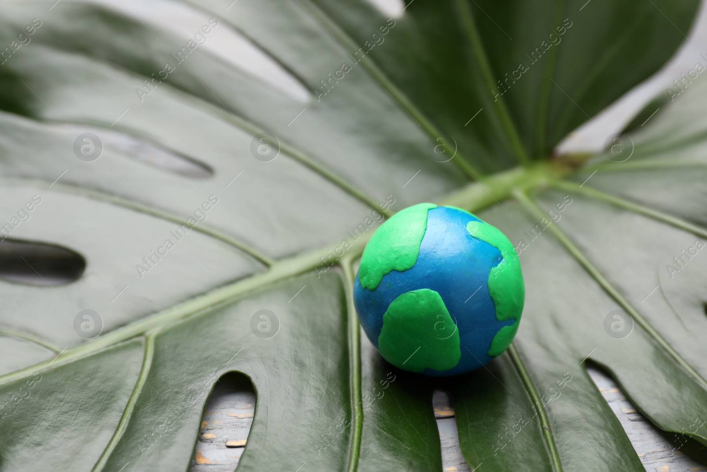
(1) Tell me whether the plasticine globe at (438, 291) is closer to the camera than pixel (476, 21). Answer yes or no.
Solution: yes
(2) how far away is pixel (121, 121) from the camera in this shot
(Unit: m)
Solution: roughly 0.233m
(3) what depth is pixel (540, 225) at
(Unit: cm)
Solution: roughly 23.5cm
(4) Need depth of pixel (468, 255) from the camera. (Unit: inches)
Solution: roughly 7.1in
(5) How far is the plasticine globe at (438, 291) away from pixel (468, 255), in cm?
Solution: roughly 1.1cm
